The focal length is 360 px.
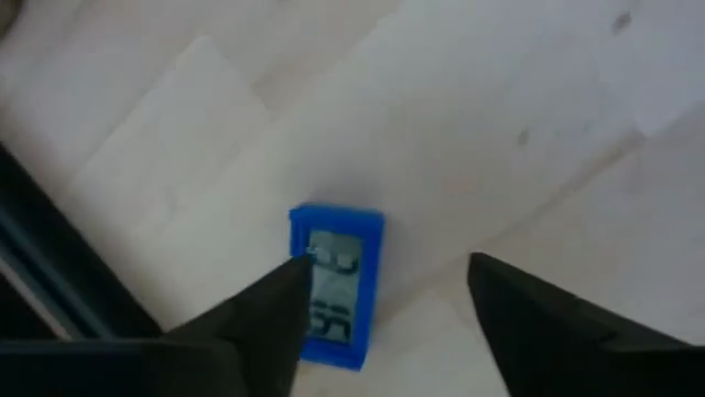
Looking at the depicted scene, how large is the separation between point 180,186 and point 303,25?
0.083 metres

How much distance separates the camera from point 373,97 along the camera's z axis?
13.0 centimetres

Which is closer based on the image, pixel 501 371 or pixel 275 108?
pixel 501 371

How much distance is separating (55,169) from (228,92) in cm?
9.5

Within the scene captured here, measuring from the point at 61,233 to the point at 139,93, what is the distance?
72mm

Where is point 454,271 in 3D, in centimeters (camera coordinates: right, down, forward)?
(3.8, 2.7, 13.8)

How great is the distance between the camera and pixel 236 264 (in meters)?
0.155

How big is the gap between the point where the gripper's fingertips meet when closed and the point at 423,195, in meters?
0.036

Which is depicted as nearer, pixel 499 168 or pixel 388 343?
pixel 499 168

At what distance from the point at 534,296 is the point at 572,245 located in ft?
0.219

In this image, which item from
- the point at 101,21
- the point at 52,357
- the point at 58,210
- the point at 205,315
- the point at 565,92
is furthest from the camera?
the point at 58,210

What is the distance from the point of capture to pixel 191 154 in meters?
0.148

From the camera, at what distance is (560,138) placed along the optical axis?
12.2 cm

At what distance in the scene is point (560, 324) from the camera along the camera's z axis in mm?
65

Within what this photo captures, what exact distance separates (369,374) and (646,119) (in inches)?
5.54

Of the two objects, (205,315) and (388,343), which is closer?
(205,315)

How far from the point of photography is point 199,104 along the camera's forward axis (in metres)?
0.142

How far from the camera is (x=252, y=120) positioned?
0.140 meters

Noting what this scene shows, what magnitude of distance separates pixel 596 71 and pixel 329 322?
0.127 meters

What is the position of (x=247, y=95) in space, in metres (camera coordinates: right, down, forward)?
(-0.042, -0.042, 0.138)

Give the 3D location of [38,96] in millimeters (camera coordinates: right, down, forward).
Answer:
(-139, -47, 155)

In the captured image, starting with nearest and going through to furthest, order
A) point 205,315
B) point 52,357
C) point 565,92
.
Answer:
point 52,357, point 205,315, point 565,92

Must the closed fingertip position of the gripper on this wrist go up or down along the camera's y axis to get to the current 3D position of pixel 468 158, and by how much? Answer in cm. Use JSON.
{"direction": "up", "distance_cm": 3.5}

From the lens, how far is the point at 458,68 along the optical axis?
0.123 meters

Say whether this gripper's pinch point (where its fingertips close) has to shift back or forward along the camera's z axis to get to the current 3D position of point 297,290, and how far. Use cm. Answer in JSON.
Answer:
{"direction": "back", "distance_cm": 2.2}

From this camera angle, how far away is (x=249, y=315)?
0.067m

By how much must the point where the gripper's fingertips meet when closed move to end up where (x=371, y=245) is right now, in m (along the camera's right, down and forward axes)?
(-0.004, -0.004, 0.016)
